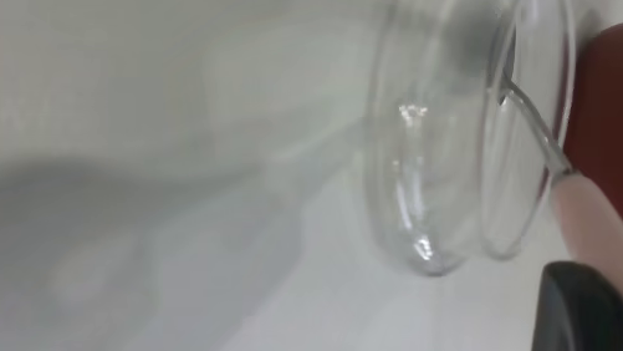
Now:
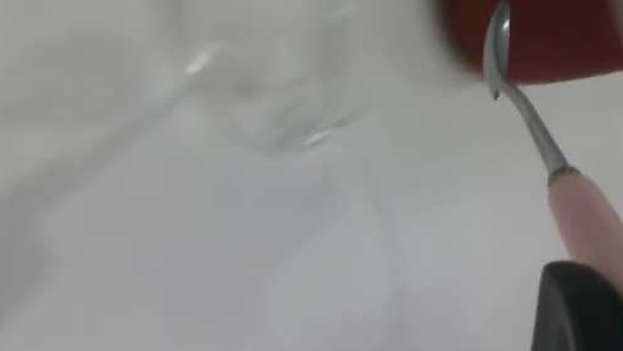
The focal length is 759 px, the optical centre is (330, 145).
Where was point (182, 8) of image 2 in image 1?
[394, 24]
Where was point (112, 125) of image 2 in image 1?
[298, 158]
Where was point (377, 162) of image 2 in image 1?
[485, 277]
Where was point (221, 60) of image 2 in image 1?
[408, 106]
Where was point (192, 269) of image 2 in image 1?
out of view
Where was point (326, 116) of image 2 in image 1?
[464, 208]
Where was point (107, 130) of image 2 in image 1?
[291, 164]
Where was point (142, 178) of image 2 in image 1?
[306, 244]
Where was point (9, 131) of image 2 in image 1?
[197, 132]
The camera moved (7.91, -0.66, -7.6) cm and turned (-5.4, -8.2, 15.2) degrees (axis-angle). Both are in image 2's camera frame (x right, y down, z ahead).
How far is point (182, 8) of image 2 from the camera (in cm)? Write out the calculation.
In image 1: (394, 24)
Lens distortion: small
Without the rotation = (394, 24) rotated by (5.4, 8.2, -15.2) degrees = (461, -81)
Parallax in x = 461 - 182 = 279 px
Pixels from centre = 461 - 330 = 131 px
Depth = (focal length * move right - pixels from centre * move ahead) / parallax = (759 * 7.91 - 131 * (-7.6)) / 279 = (6003.69 - (-995.6)) / 279 = 6999.29 / 279 = 25.1 cm
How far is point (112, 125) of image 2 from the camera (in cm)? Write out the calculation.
In image 1: (298, 158)
Lens distortion: small
Without the rotation = (298, 158) rotated by (5.4, 8.2, -15.2) degrees = (401, 81)
Parallax in x = 401 - 112 = 289 px
Pixels from centre = 401 - 330 = 71 px
Depth = (focal length * move right - pixels from centre * move ahead) / parallax = (759 * 7.91 - 71 * (-7.6)) / 289 = (6003.69 - (-539.6)) / 289 = 6543.29 / 289 = 22.6 cm
